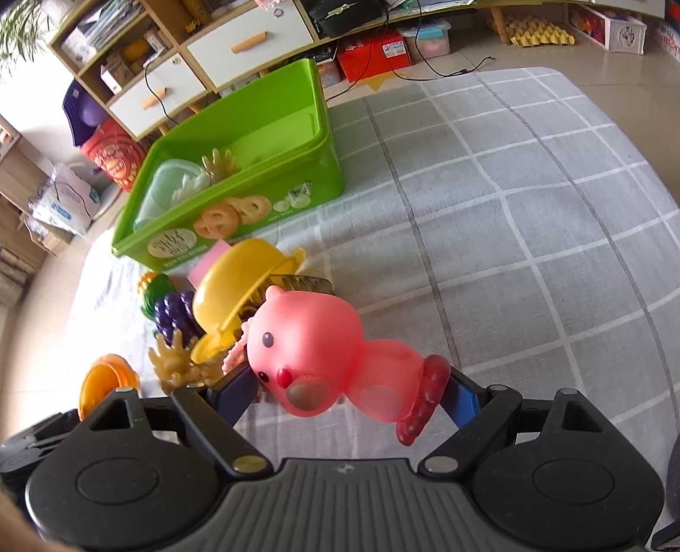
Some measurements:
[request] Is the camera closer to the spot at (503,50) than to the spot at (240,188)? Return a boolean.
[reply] false
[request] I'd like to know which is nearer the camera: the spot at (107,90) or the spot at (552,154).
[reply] the spot at (552,154)
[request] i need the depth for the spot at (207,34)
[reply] 74 centimetres
